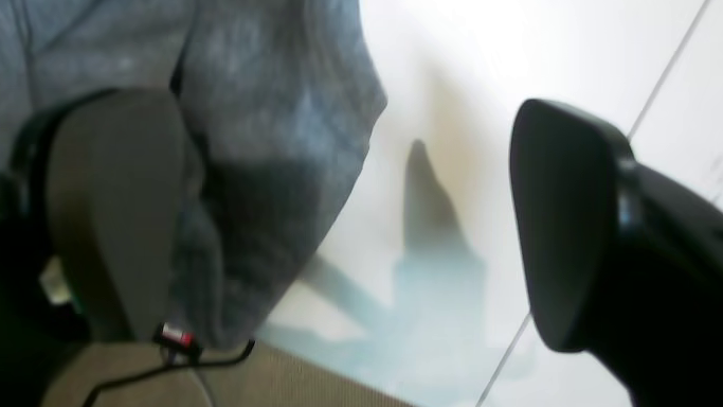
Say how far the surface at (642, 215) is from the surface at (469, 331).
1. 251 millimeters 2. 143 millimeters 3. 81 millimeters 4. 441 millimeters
2. 143 millimeters
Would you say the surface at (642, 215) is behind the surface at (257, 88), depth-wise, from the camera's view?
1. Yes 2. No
2. No
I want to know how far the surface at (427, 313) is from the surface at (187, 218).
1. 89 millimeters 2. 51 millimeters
1. 89 millimeters
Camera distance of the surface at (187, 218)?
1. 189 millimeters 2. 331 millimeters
1. 189 millimeters
